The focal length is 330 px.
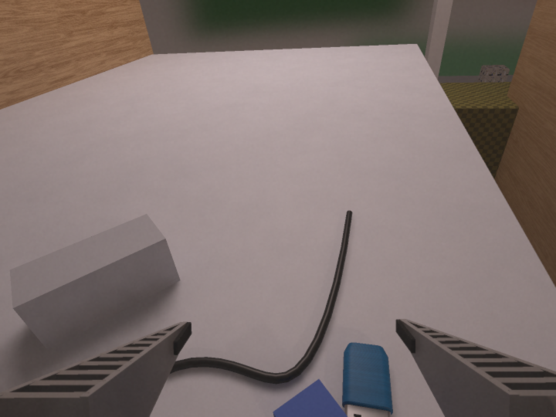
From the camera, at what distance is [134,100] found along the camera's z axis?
0.82m

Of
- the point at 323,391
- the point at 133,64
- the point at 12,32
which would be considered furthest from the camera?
the point at 133,64

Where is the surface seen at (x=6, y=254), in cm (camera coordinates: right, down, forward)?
(-29.0, 4.9, 34.9)

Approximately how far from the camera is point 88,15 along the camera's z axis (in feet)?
3.55

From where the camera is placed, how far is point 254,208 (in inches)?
15.14

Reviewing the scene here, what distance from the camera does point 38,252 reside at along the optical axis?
34.8cm

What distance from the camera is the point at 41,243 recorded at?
0.36 meters

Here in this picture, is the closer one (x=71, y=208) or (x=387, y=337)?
(x=387, y=337)

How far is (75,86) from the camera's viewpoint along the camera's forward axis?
1008 millimetres

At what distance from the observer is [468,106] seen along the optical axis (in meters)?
1.13

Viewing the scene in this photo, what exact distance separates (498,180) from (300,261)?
1.21 metres

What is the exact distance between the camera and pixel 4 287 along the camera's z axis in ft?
1.01

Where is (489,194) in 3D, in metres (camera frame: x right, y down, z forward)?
(0.242, -0.015, 0.372)

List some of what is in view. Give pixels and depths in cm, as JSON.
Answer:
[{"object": "plug", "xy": [366, 381], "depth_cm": 20.1}]

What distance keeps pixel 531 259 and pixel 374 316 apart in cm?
15.8

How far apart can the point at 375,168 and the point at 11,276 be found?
0.40 m

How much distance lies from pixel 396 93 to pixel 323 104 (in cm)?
16.6

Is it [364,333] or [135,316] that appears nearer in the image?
[364,333]
